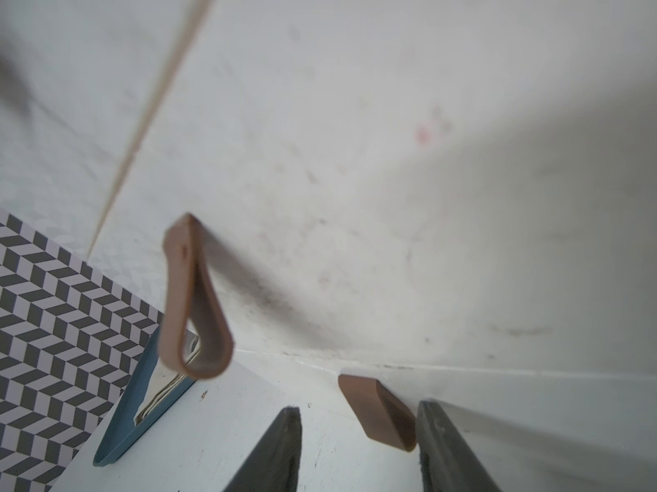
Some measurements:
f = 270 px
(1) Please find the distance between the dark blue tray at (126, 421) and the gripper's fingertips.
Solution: about 16.7in
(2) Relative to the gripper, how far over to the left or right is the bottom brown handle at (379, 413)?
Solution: 0.5in right
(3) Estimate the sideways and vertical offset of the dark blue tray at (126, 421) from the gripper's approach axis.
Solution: 11.4in left; 10.2in down
